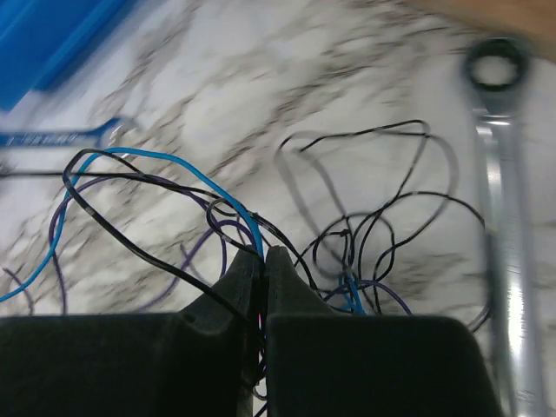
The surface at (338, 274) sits 185 mm from the camera.
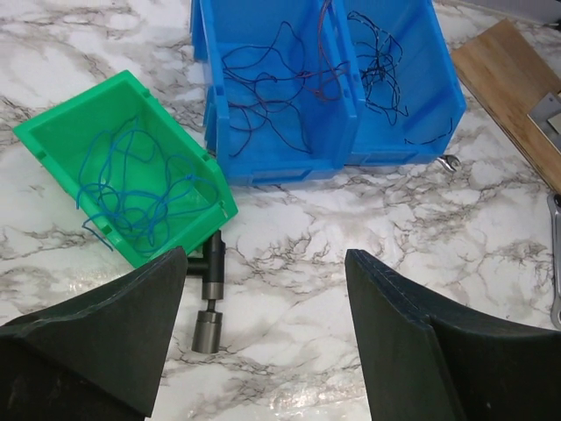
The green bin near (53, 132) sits 319 mm from the camera.
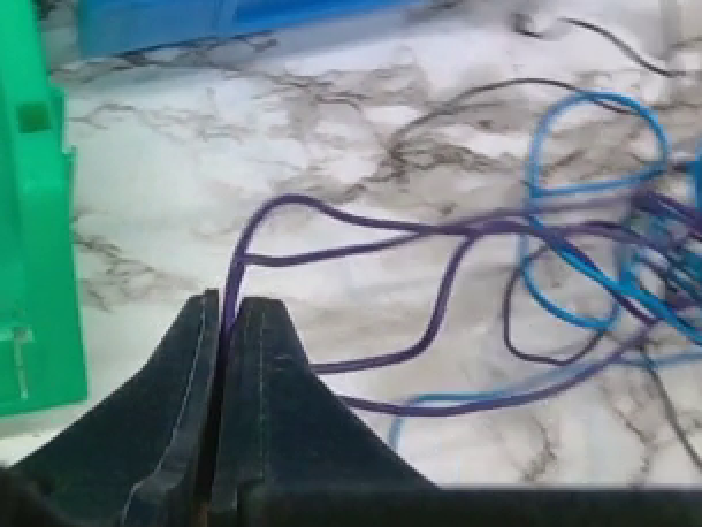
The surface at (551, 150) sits 317 mm from the camera.
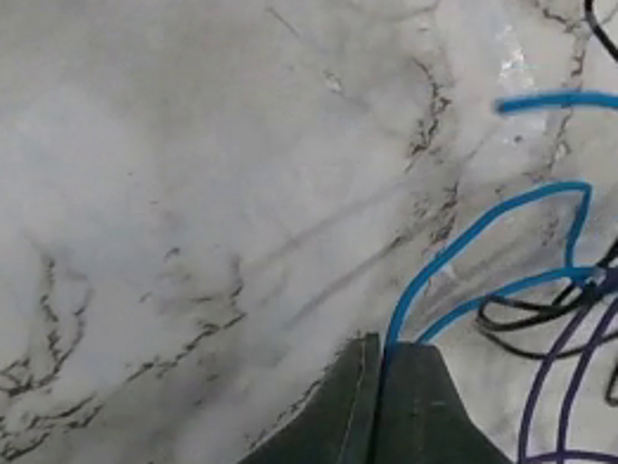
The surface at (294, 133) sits 174 mm from the camera.
